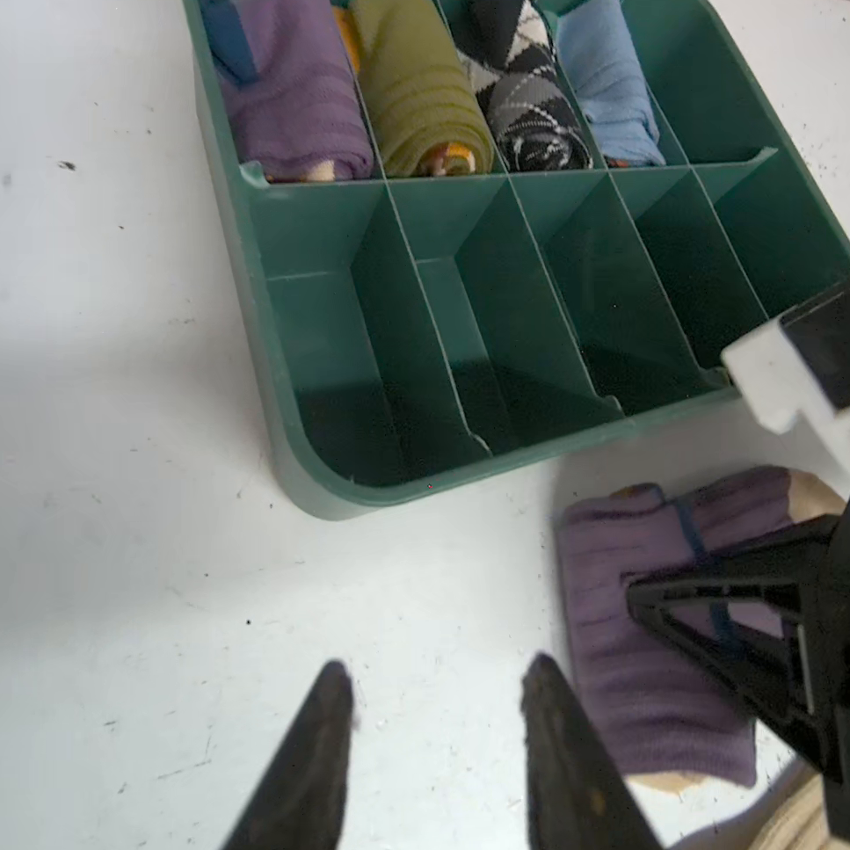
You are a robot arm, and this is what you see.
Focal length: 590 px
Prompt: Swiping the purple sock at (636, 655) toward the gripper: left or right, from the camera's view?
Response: Left

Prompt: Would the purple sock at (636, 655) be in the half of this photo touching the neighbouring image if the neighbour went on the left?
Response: No

